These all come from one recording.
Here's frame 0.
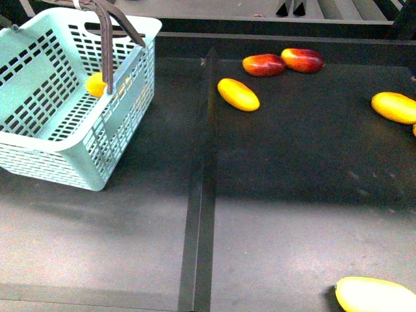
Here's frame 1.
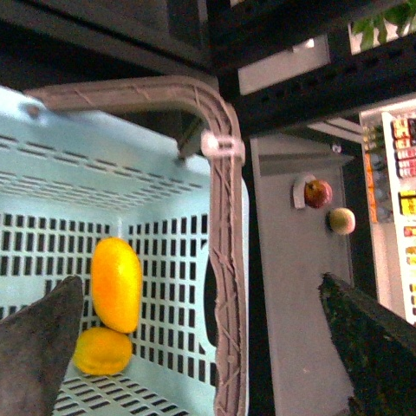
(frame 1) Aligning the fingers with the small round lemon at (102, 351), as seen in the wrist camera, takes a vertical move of 11 inches down.
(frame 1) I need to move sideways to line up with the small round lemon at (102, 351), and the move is 3 inches to the left.
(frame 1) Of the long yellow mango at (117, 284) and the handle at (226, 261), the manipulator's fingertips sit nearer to the handle.
